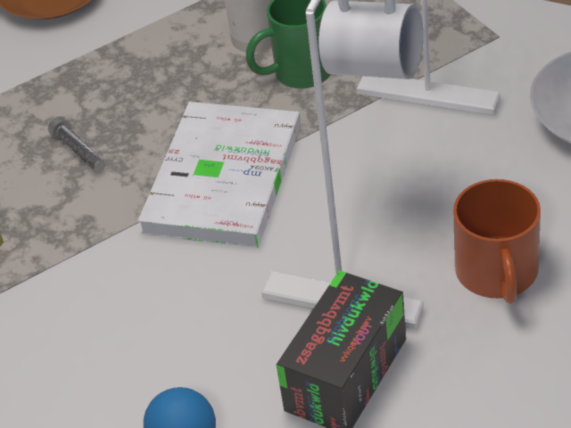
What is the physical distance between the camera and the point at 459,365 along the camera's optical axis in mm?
1382

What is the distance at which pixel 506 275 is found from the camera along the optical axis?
1.368 meters

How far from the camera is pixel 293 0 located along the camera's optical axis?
167.0 centimetres

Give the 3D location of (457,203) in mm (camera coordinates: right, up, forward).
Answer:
(167, 10, 1414)

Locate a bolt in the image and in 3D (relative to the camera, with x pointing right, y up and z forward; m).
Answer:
(75, 143), at (-0.236, 0.080, 1.627)

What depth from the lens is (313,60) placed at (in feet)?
3.998

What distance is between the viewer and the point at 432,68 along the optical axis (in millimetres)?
1683

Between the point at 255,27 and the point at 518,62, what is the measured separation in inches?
12.20

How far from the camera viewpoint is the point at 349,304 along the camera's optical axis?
4.439 ft

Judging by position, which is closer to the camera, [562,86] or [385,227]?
[385,227]

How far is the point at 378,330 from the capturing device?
1329 mm

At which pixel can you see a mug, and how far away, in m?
[289,43], 1.635 m

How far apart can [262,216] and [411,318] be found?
0.206 m

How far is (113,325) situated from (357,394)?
0.279 meters

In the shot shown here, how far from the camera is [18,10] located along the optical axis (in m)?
1.824

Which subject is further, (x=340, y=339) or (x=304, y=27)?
(x=304, y=27)

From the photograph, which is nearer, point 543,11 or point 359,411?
point 359,411

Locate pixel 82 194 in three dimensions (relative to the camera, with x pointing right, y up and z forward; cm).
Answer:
(-22.3, 2.1, 159.5)

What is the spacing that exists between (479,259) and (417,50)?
0.210 meters
